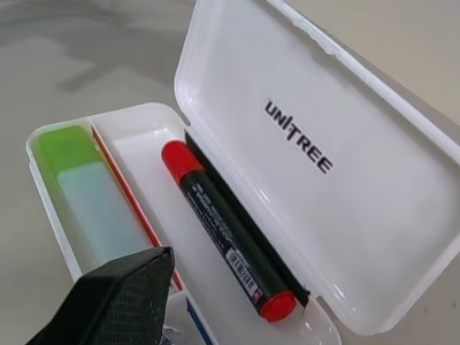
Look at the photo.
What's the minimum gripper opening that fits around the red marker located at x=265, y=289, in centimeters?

1.6 cm

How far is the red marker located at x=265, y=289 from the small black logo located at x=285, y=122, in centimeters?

7.9 cm

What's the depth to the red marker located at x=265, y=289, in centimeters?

20.1 cm

